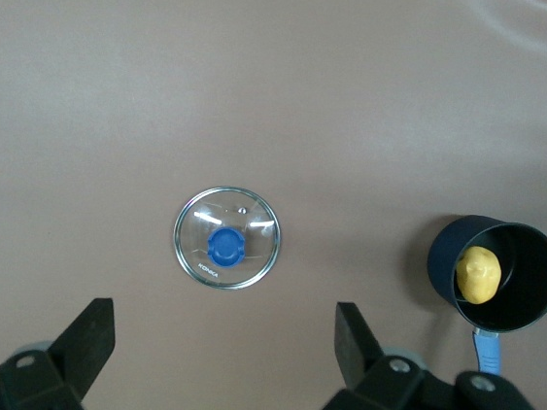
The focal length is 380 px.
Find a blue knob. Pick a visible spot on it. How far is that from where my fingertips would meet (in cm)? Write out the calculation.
Where the fingertips would meet: at (225, 323), depth ≈ 16.4 cm
Blue knob: at (224, 244), depth ≈ 56.6 cm
Forward = object depth - fingertip depth = 56.6 - 16.4 = 40.2 cm
Right of the fingertips ≈ -2.6 cm
Down from the fingertips ≈ 3.3 cm
Distance = sqrt(forward^2 + right^2 + down^2) = sqrt(40.2^2 + (-2.6)^2 + 3.3^2) = 40.4 cm
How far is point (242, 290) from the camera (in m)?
0.629
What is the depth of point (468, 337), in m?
0.654
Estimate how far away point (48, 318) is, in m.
0.621
